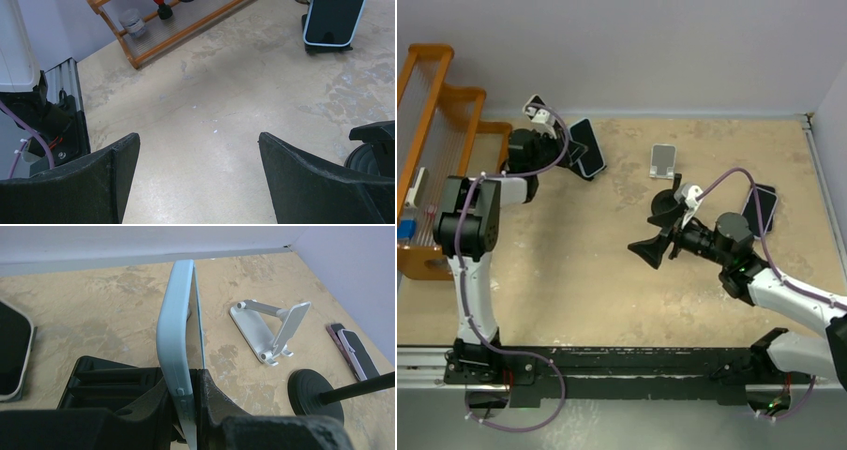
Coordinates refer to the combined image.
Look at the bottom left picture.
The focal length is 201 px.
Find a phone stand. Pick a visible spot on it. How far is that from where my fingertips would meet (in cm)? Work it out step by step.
Where the fingertips would meet: pixel (189, 374), depth: about 14.8 cm
Phone stand: pixel (268, 330), depth: about 36.3 cm
Forward = object depth - fingertip depth = 36.3 - 14.8 = 21.5 cm
Right of the fingertips: about 13.1 cm
Down from the fingertips: about -4.1 cm
Total distance = sqrt(forward^2 + right^2 + down^2) = sqrt(21.5^2 + 13.1^2 + (-4.1)^2) = 25.5 cm
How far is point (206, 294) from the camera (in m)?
0.347
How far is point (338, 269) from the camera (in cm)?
64.2
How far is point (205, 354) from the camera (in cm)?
28.2
